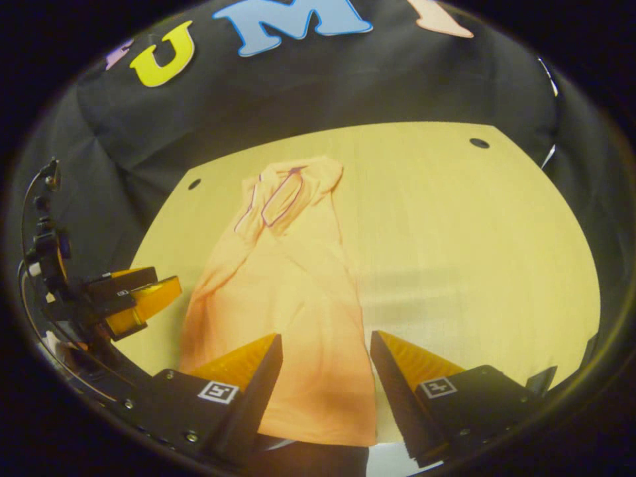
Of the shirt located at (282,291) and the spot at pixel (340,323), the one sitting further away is the shirt located at (282,291).
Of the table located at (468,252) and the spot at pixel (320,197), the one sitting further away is the spot at pixel (320,197).
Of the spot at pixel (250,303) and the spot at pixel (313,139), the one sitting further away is the spot at pixel (313,139).
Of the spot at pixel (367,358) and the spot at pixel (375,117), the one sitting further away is the spot at pixel (375,117).
